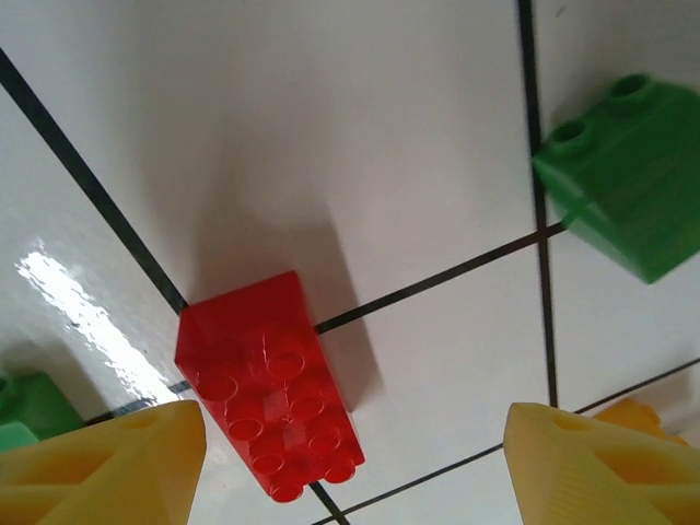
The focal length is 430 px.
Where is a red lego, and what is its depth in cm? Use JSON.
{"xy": [248, 354], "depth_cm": 10.1}
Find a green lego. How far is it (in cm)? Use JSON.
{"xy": [618, 168], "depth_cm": 9.6}
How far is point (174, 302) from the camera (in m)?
0.110
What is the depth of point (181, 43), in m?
0.081
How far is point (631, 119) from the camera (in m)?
0.098
